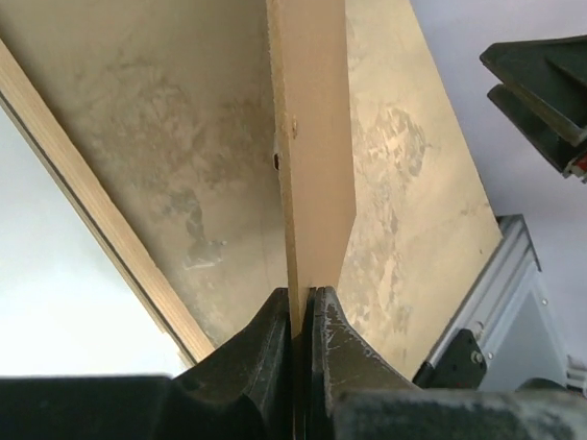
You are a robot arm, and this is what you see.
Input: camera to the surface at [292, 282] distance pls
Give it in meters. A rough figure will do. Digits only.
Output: 0.11
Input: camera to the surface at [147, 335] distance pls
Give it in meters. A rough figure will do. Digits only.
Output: 0.29
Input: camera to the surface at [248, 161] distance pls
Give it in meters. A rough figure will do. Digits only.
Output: 0.34
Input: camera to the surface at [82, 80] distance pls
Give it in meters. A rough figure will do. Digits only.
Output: 0.28
